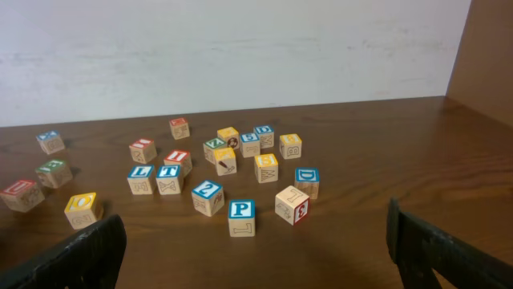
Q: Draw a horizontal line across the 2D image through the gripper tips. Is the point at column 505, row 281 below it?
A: yes
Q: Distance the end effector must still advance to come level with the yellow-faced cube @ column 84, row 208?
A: 6.8 inches
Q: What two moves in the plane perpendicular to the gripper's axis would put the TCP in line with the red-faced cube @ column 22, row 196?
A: 12.1 inches to the left; 5.2 inches down
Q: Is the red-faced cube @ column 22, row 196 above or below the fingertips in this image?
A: above
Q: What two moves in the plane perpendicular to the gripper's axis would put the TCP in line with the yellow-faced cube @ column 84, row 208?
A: 8.0 inches to the left; 5.0 inches down
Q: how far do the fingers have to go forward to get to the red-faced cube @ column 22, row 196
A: 8.1 inches
